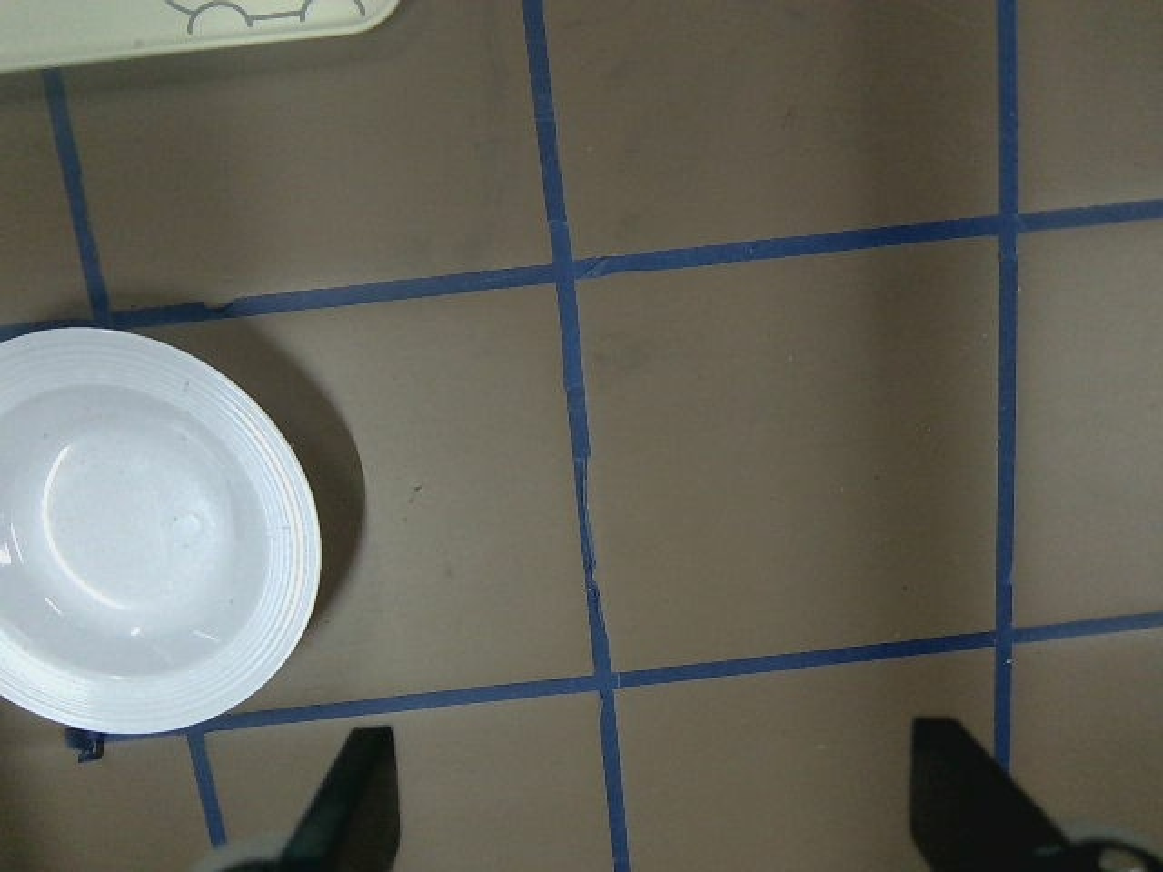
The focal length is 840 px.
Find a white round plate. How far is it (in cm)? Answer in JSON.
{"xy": [129, 527], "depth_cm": 45.9}
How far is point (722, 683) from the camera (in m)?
0.50
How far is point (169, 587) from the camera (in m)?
0.47
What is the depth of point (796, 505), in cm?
47.7
